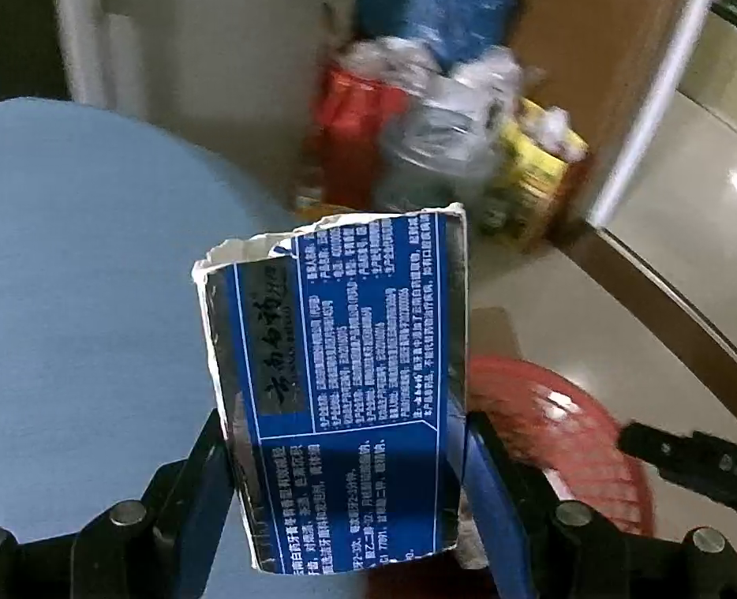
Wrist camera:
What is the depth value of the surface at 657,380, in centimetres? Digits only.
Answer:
107.7
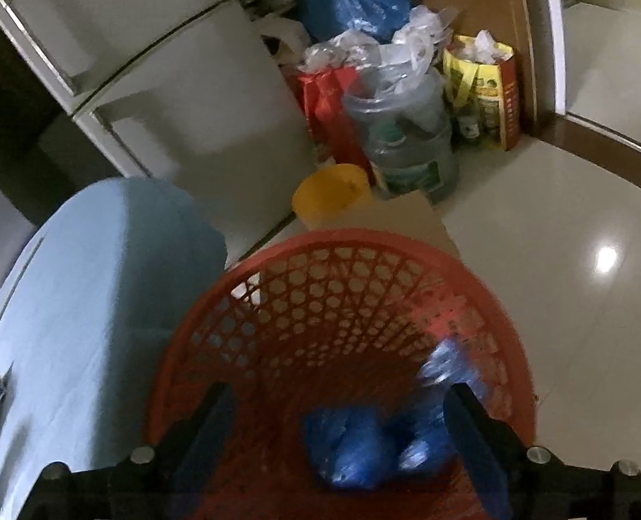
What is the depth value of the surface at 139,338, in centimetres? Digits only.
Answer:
21.1
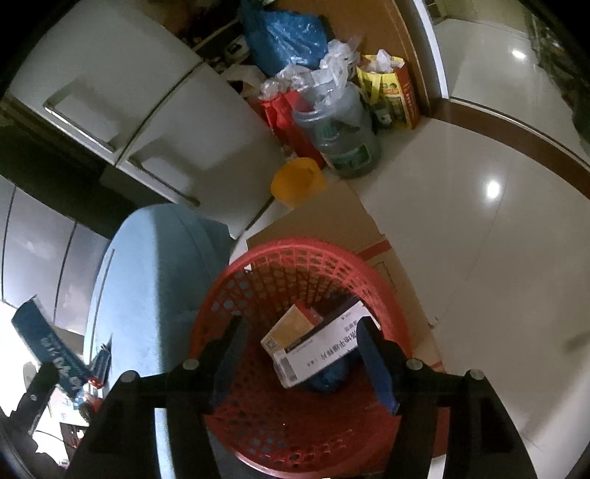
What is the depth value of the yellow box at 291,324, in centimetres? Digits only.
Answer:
27.9
